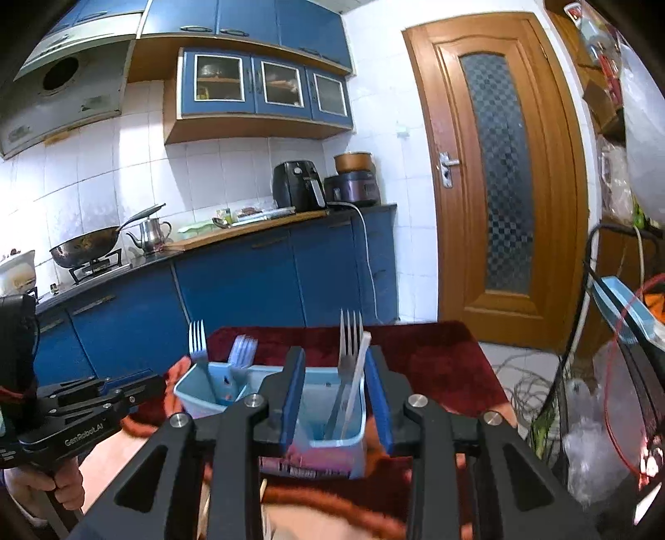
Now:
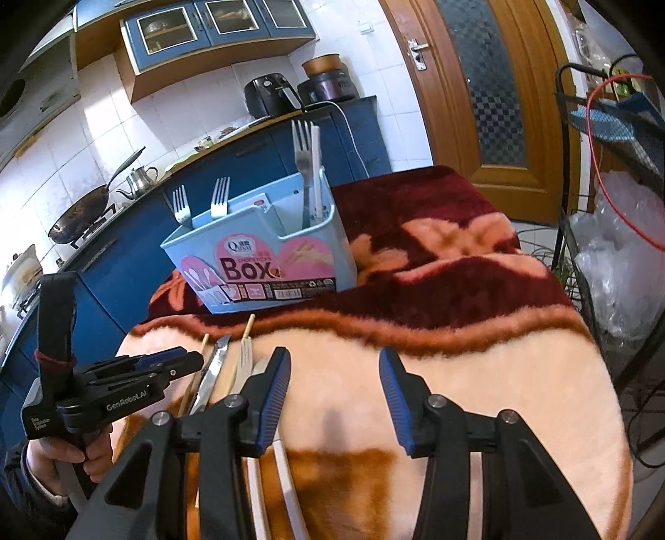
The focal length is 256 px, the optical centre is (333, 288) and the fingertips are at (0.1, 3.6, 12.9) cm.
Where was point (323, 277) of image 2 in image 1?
[340, 470]
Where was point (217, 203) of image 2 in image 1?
[239, 365]
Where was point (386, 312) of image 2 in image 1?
[393, 512]
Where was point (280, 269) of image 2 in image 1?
[302, 460]
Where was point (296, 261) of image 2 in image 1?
[320, 459]
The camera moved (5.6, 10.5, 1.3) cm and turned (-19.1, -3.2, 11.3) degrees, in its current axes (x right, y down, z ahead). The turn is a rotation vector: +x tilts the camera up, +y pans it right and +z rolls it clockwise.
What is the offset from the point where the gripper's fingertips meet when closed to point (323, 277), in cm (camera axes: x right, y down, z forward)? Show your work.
Same point in image 1: (340, 470)
Lens distortion: too large to triangulate
Estimated depth ≈ 23.2 cm
Right of the camera = (x − centre x) × depth ÷ focal length = (323 − 333) × 23.2 ÷ 256 = -0.9 cm
Down from the camera = (y − centre y) × depth ÷ focal length = (277 − 288) × 23.2 ÷ 256 = -1.0 cm
From the fingertips = (right, down, depth) − fingertips = (-0.9, -1.0, 23.2) − (0.1, 3.6, 12.9) = (-1.0, -4.6, 10.3) cm
Would closing now pinch that exact spot? no
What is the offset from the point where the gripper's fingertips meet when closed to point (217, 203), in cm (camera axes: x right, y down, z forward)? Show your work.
Same point in image 1: (239, 365)
Lens distortion: too large to triangulate
Estimated depth ≈ 26.0 cm
Right of the camera ≈ -13.2 cm
Down from the camera ≈ -9.8 cm
From the fingertips = (right, down, depth) − fingertips = (-13.2, -9.8, 26.0) − (0.1, 3.6, 12.9) = (-13.3, -13.4, 13.1) cm
Would closing now pinch that exact spot? no
